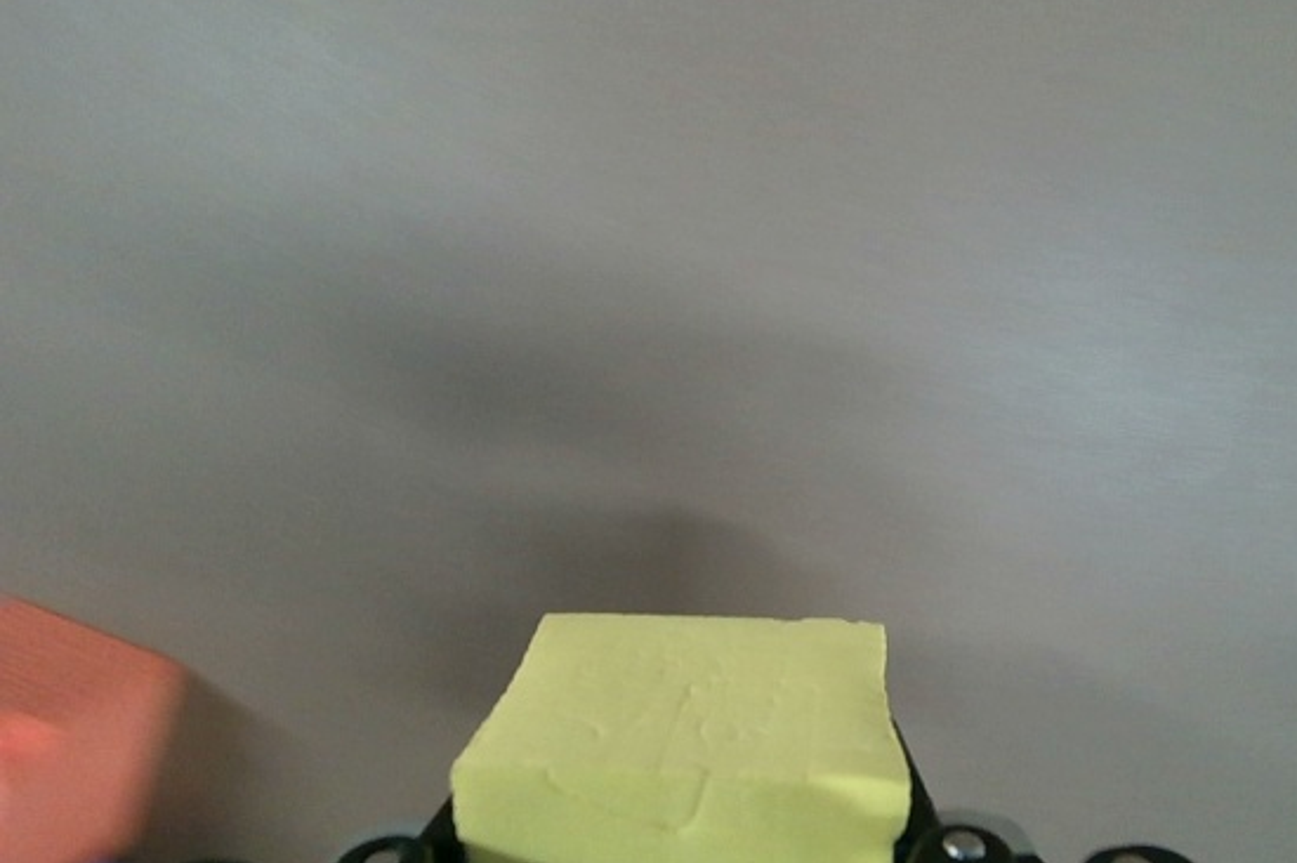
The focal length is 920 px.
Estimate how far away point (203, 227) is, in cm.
26.4
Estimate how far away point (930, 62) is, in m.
0.243
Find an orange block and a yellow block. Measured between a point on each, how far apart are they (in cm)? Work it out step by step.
Orange block: at (86, 696), depth ≈ 25.0 cm
Yellow block: at (685, 791), depth ≈ 11.1 cm
Gap across the image ≈ 18.0 cm
Depth gap = 25.0 - 11.1 = 13.9 cm
Total distance = √(gap across the image² + depth gap²) = √(18.0² + 13.9²) = 22.7 cm
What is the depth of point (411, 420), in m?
0.263
